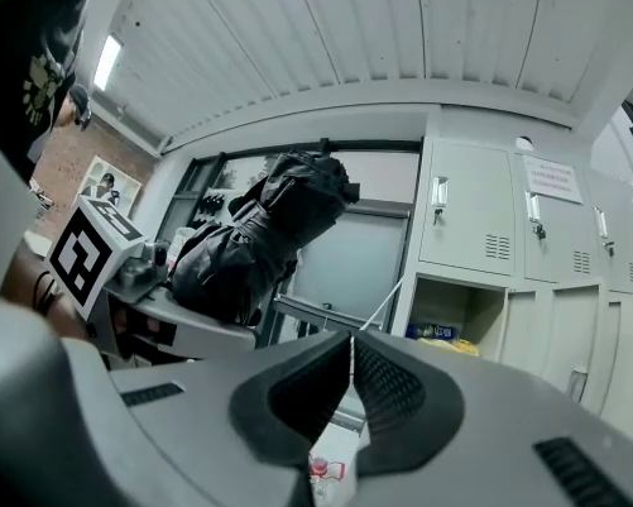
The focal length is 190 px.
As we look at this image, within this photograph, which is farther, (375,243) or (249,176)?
(249,176)

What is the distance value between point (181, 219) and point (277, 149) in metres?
1.77

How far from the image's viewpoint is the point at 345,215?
1.43m

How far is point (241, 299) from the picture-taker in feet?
0.51

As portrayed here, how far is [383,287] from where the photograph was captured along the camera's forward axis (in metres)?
1.18

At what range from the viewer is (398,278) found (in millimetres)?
1118

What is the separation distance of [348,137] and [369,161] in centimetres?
32.3

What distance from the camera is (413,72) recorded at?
3.120 feet

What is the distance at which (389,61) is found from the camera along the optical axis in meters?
0.94

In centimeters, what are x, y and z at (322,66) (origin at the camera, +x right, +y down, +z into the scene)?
(-1.6, -152.5, 116.3)

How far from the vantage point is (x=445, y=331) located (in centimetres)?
54.8

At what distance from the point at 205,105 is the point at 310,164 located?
2.94 metres

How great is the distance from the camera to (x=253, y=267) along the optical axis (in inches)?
6.12

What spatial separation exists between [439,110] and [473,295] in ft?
4.12

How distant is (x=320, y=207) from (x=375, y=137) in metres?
1.66

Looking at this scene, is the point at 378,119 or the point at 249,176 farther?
the point at 249,176

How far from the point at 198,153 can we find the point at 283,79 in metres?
2.10

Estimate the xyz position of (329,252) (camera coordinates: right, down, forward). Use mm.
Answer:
(93, -8, 1433)

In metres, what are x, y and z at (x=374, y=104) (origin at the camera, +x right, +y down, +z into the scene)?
(0.417, -1.169, 1.189)

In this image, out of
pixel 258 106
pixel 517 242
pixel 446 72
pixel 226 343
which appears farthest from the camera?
pixel 258 106

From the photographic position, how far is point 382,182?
4.558 feet

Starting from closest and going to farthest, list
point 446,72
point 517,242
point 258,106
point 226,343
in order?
point 226,343
point 517,242
point 446,72
point 258,106
